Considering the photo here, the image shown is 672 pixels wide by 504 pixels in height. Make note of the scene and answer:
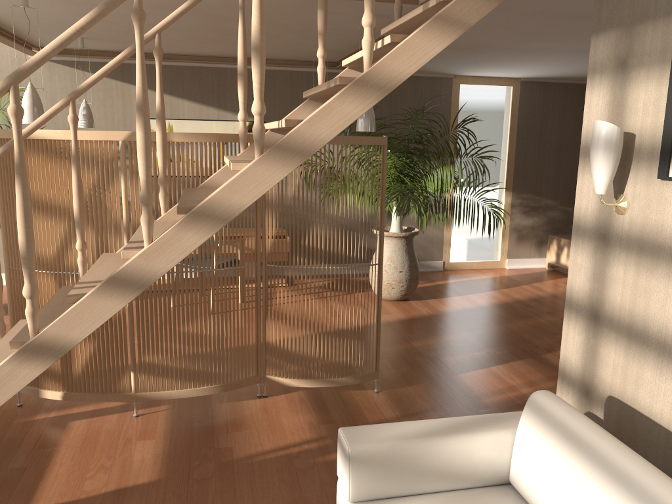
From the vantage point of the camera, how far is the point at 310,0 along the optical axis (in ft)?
12.1

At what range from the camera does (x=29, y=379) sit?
218cm

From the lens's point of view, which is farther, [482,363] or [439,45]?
[482,363]

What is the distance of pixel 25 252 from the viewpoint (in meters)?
2.10

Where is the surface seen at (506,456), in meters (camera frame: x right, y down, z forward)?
(0.63, 0.75, 2.14)

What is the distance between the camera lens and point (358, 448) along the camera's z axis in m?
2.02

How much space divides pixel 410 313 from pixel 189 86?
343 centimetres

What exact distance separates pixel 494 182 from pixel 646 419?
5.52 metres

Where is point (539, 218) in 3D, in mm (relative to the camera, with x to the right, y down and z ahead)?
(2663, -433, 7606)

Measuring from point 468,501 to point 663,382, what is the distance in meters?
0.81

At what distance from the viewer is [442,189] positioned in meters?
5.90

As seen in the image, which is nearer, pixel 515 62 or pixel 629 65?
pixel 629 65

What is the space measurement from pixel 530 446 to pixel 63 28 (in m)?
4.78

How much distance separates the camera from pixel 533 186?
7.50 metres

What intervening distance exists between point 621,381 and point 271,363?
6.78 ft

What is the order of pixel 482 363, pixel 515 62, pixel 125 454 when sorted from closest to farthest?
pixel 125 454 < pixel 482 363 < pixel 515 62

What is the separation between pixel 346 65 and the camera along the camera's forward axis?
309 cm

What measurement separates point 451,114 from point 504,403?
169 inches

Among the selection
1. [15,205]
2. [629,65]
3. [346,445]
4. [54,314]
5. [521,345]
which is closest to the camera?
[346,445]

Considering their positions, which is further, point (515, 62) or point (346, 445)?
point (515, 62)

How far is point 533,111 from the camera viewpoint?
287 inches

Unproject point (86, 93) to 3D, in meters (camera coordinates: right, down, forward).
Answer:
(-2.64, -1.68, 6.16)

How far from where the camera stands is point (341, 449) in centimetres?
209
